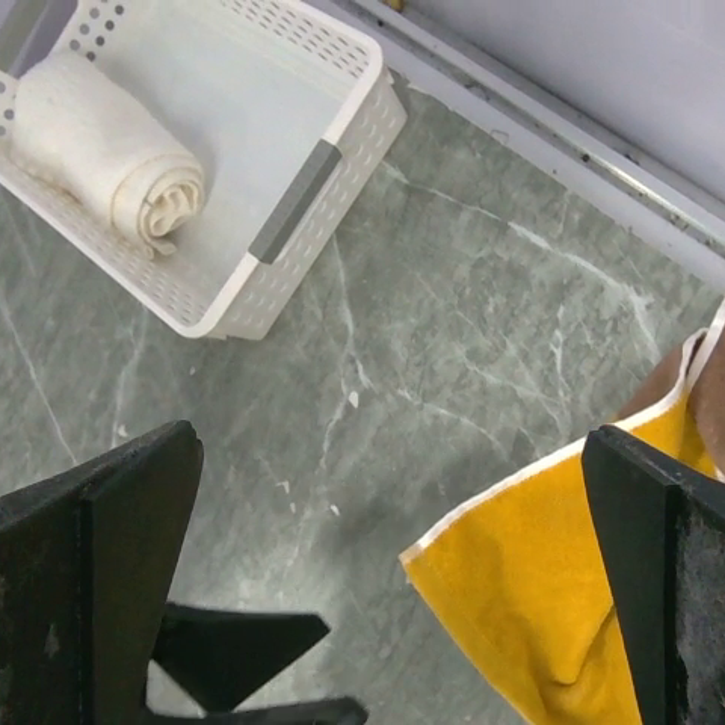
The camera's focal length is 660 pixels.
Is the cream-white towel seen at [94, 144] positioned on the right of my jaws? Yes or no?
No

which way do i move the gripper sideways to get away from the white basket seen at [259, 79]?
Right

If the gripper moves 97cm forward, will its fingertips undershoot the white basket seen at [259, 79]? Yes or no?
No

